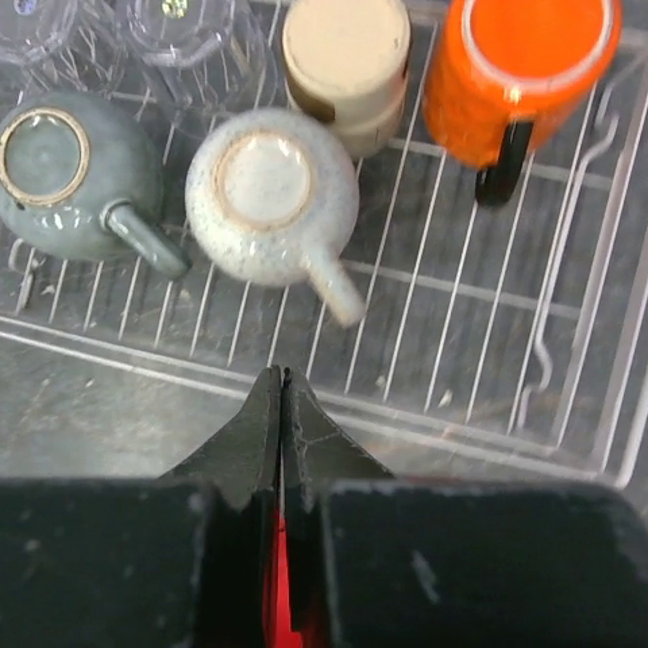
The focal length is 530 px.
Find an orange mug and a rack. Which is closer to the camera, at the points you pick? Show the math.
Orange mug: pixel (515, 66), depth ≈ 25.1 cm
Rack: pixel (492, 354), depth ≈ 37.8 cm
Comparison: 25.1 < 37.8
Closer to the camera: orange mug
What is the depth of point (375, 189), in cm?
39.0
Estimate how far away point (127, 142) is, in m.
0.286
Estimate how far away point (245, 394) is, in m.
0.397
